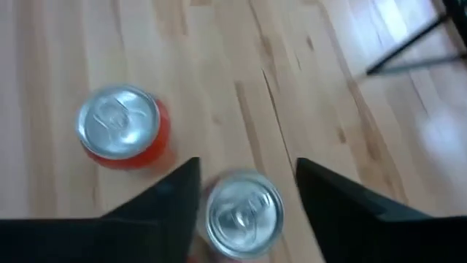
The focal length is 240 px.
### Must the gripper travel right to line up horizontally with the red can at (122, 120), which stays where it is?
no

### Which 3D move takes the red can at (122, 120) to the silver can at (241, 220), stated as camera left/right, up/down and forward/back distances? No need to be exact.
right 8 centimetres, then down 7 centimetres, then back 1 centimetre

